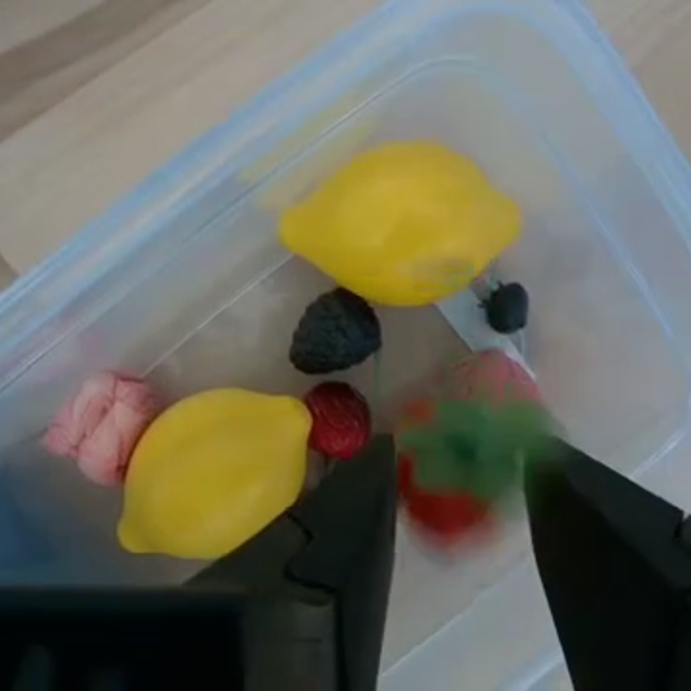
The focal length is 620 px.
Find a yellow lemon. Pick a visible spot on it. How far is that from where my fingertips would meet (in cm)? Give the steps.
Where the fingertips would meet: at (444, 460), depth ≈ 11.0 cm
Yellow lemon: at (405, 223), depth ≈ 15.6 cm
Ahead = object depth - fingertip depth = 15.6 - 11.0 = 4.6 cm
Right of the fingertips ≈ -0.5 cm
Down from the fingertips ≈ -5.1 cm
Straight-line distance = √(ahead² + right² + down²) = √(4.6² + (-0.5)² + (-5.1)²) = 6.9 cm
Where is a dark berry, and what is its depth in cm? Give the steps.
Location: (336, 336)
Edges: (306, 309), (357, 361)
Size in the image = √((357 - 306)² + (361 - 309)²) = 73 px
Actual size ≈ 2.1 cm
Distance from the camera = focal length × actual size / size in the image = 620 × 2.1 / 73 = 17.8 cm
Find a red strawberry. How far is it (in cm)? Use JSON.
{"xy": [336, 404], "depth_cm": 18.0}
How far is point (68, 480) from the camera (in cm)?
18.3
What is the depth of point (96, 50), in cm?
17.2
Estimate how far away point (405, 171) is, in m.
0.156
